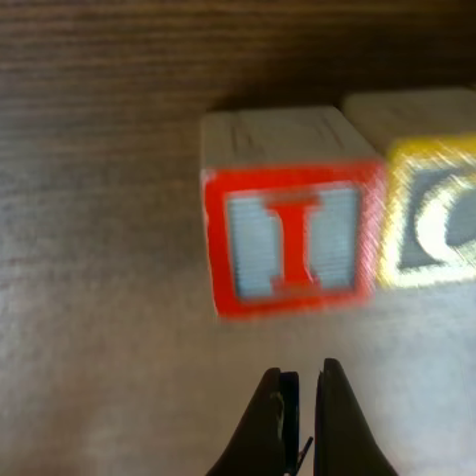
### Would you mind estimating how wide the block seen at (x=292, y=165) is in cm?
2.9 centimetres

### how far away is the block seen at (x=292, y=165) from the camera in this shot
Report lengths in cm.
6.5 centimetres

